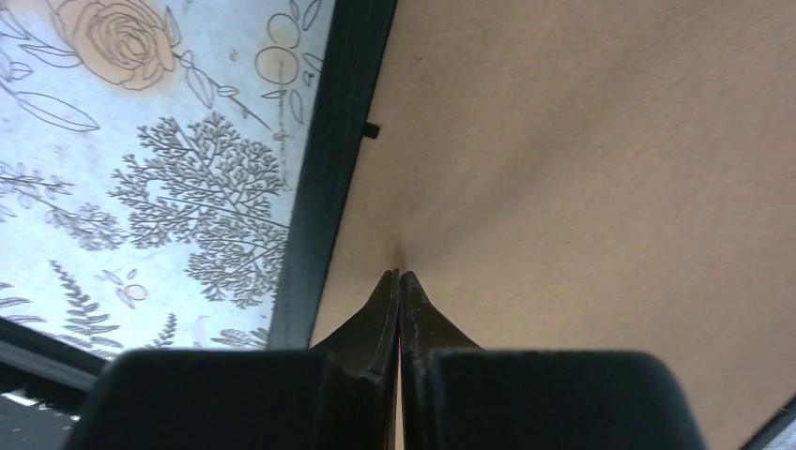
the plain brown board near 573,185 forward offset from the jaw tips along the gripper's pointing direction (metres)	0.03
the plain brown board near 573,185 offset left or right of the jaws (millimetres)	right 65
